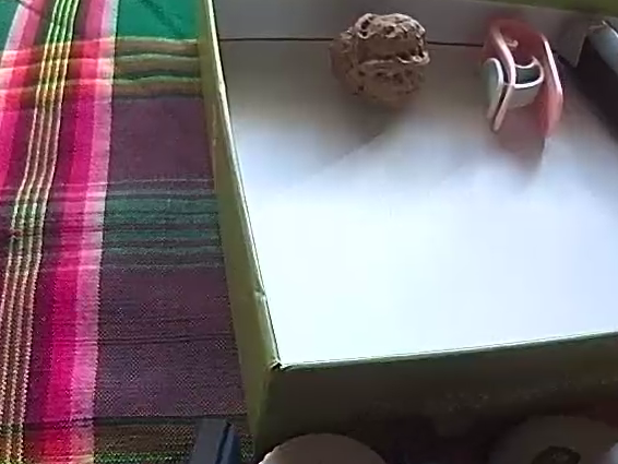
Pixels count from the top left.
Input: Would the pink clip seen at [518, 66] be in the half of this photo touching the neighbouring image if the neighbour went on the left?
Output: no
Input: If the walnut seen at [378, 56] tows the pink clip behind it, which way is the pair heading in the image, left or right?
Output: left
